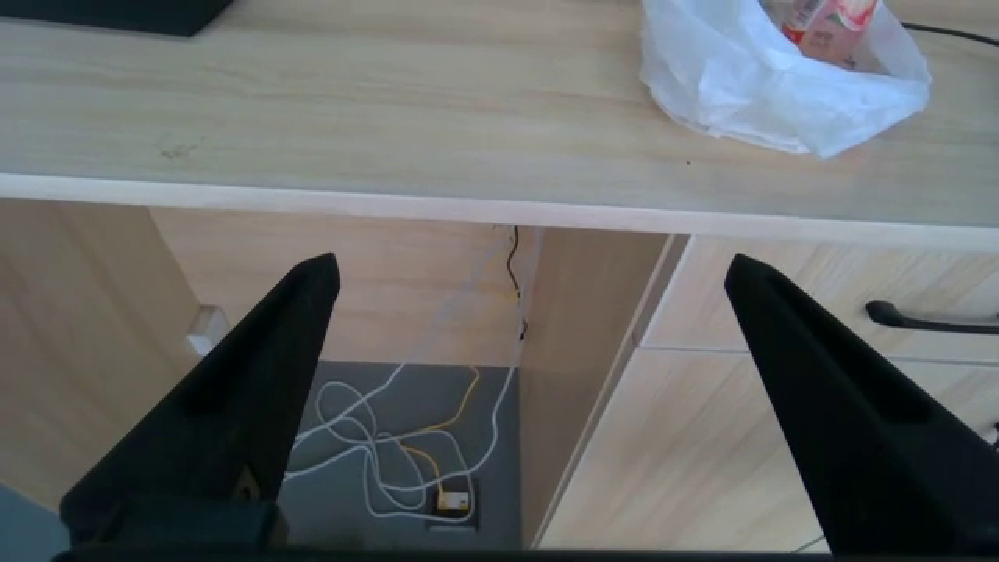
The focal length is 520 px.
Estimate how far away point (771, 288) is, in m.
0.117
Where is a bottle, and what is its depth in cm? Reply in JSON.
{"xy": [823, 28], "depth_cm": 45.7}
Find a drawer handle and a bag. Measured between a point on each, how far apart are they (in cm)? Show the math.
Drawer handle: pixel (882, 311), depth ≈ 40.2 cm
Bag: pixel (734, 80), depth ≈ 32.0 cm
Offset across the image ≈ 21.0 cm
Depth offset = 40.2 - 32.0 = 8.2 cm
Straight-line distance = √(offset across the image² + depth offset²) = √(21.0² + 8.2²) = 22.5 cm
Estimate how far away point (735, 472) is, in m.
0.658
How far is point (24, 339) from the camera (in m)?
0.699
